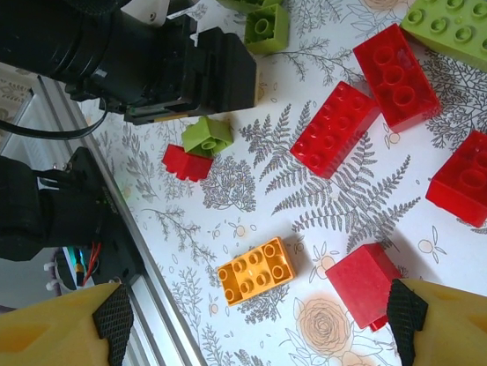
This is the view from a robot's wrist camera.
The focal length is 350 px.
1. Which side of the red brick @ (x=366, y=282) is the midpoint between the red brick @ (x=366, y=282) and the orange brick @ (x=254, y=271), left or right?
left
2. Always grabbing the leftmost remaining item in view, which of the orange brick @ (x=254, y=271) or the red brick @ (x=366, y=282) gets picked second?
the red brick
